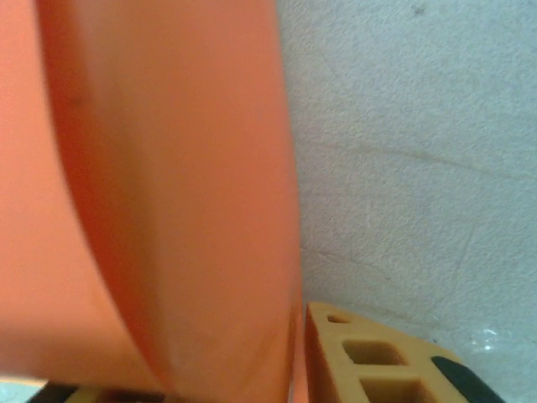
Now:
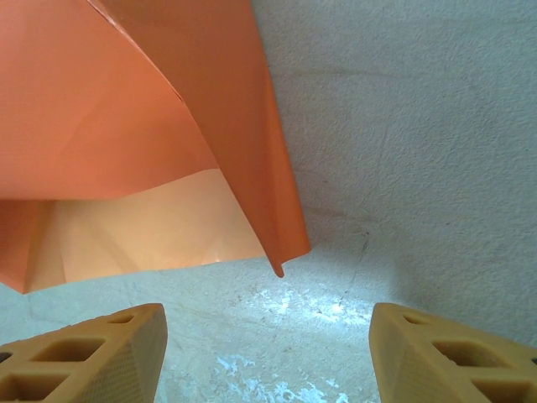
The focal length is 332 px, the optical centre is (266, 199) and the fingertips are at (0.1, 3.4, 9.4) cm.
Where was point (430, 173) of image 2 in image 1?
[520, 285]
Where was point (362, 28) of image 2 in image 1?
[455, 111]
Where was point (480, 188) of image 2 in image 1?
out of view
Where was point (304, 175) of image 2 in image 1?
[360, 267]
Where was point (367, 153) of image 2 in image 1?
[445, 253]
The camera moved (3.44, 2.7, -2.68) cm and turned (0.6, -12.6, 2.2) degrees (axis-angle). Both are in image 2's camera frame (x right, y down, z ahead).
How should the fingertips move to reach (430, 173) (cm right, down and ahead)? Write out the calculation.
In image 1: (520, 285)
Lens distortion: small
Without the rotation = (520, 285) rotated by (-0.6, 12.6, -2.2) degrees = (667, 296)
Parallax in x = 667 - 430 = 237 px
Pixels from centre = 667 - 266 = 401 px
Depth = (focal length * move right - pixels from centre * move ahead) / parallax = (332 * 3.44 - 401 * (-2.68)) / 237 = (1142.08 - (-1074.68)) / 237 = 2216.76 / 237 = 9.4 cm
Right of the camera = (x - centre x) * depth / focal length = (430 - 266) * 9.4 / 332 = 4.6 cm
Down from the camera = (y - centre y) * depth / focal length = (173 - 199) * 9.4 / 332 = -0.7 cm
Offset = (right, down, depth) - fingertips = (4.6, -0.7, 9.4) - (0.1, 3.4, 9.4) = (4.5, -4.1, 0.0) cm
Between the fingers? no
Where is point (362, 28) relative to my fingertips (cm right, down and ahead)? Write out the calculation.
In image 1: (455, 111)
Lens distortion: small
Without the rotation = (455, 111) rotated by (-0.6, 12.6, -2.2) degrees = (562, 90)
Parallax in x = 562 - 362 = 200 px
Pixels from centre = 562 - 266 = 296 px
Depth = (focal length * move right - pixels from centre * move ahead) / parallax = (332 * 3.44 - 296 * (-2.68)) / 200 = (1142.08 - (-793.28)) / 200 = 1935.36 / 200 = 9.7 cm
Right of the camera = (x - centre x) * depth / focal length = (362 - 266) * 9.7 / 332 = 2.8 cm
Down from the camera = (y - centre y) * depth / focal length = (28 - 199) * 9.7 / 332 = -5.0 cm
Offset = (right, down, depth) - fingertips = (2.8, -5.0, 9.7) - (0.1, 3.4, 9.4) = (2.7, -8.4, 0.3) cm
Between the fingers? no
